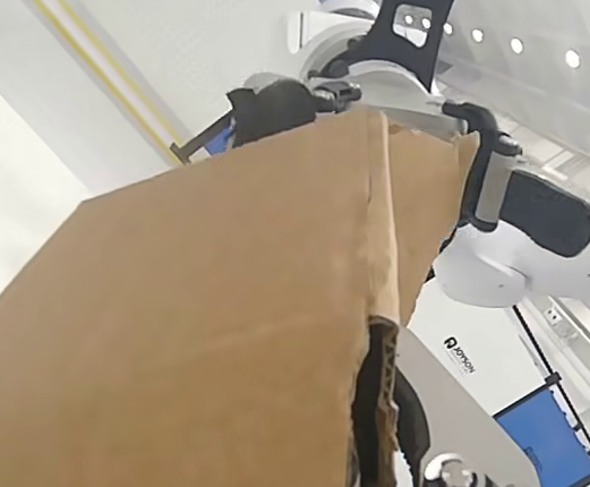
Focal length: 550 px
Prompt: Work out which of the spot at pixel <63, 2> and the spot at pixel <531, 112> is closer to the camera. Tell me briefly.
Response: Looks like the spot at pixel <63, 2>.

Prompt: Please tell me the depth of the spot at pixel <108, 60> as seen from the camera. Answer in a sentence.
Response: Its depth is about 3.05 m.

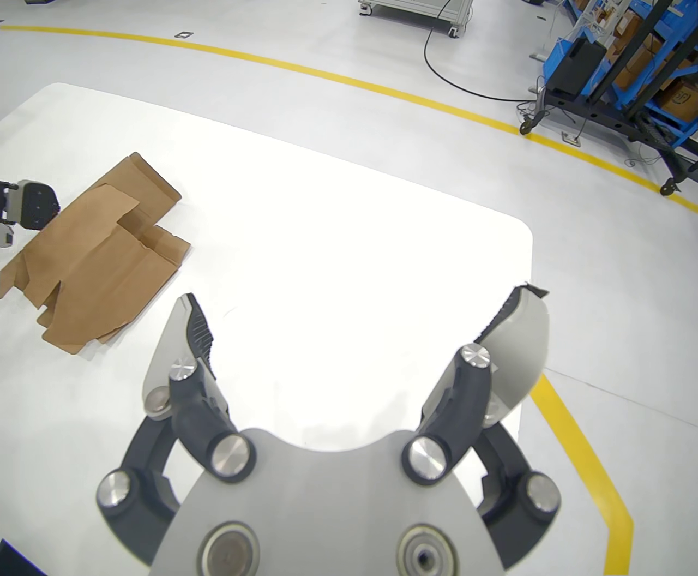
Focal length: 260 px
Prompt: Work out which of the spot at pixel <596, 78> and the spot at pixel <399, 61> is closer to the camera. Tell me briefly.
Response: Looks like the spot at pixel <596, 78>.

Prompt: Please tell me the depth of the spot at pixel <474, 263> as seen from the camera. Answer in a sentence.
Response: Its depth is about 0.36 m.

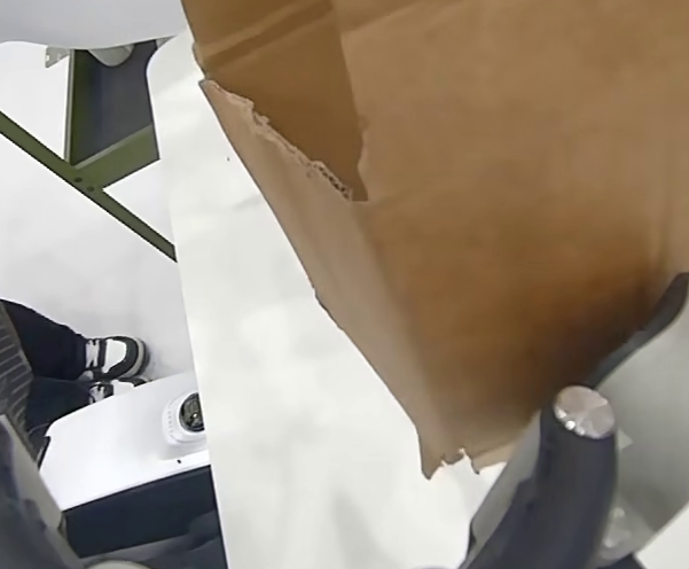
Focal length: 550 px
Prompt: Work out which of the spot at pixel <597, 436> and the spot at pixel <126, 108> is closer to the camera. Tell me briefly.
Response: Looks like the spot at pixel <597, 436>.

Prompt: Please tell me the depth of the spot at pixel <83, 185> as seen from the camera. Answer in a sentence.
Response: Its depth is about 0.75 m.

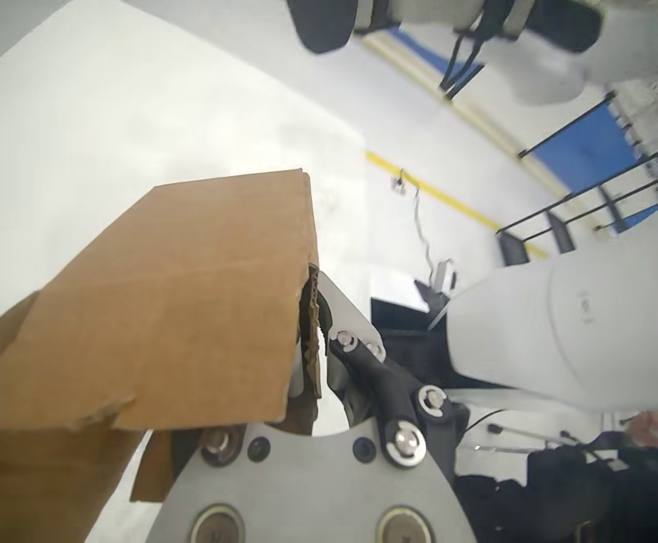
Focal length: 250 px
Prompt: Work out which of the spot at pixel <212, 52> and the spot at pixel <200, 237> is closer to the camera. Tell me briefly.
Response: Looks like the spot at pixel <200, 237>.

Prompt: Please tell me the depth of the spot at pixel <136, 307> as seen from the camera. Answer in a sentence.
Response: Its depth is about 0.06 m.

